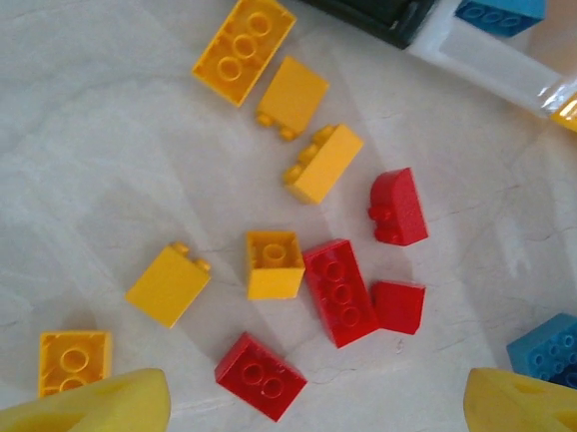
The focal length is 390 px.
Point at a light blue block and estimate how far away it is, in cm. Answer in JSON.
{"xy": [555, 344], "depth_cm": 30.8}
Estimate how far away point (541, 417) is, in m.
0.065
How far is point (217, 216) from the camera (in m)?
0.244
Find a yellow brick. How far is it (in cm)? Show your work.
Position in the image: (238, 54)
Edge pixels: (220, 29), (269, 62)
Apparent size = sqrt((269 - 220)^2 + (62 - 29)^2) = 59 px
Physical size ≈ 3.2 cm
Distance = focal length * physical size / apparent size = 390 * 3.2 / 59 = 21.2 cm
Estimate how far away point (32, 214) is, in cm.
21.4
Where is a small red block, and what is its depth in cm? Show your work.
Position in the image: (252, 371)
Edge pixels: (227, 354), (291, 401)
Apparent size = sqrt((291 - 227)^2 + (401 - 354)^2) = 79 px
Physical size ≈ 5.0 cm
Distance = focal length * physical size / apparent size = 390 * 5.0 / 79 = 24.7 cm
